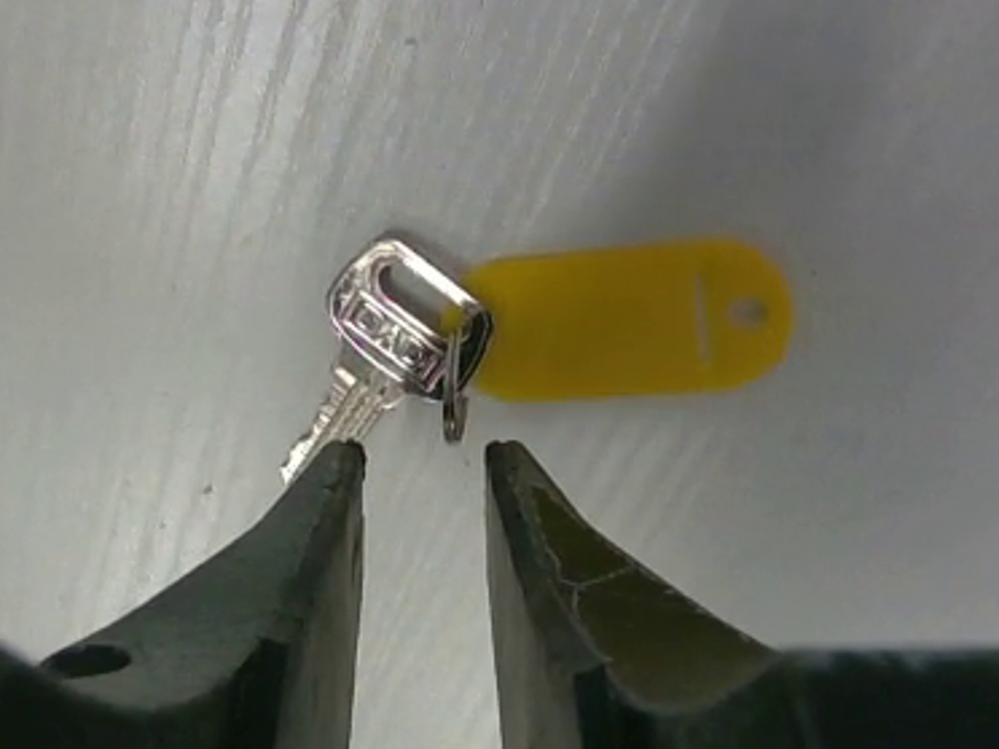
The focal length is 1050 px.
<question>Swinging the camera left or right would put the yellow tag near 691,312 closer to the centre of view. Which is it?</question>
<answer>right</answer>
<question>If the silver key near 393,358 were knocked directly away from the yellow tag near 691,312, would it slide toward the right or left edge of the picture?</question>
<answer>left</answer>
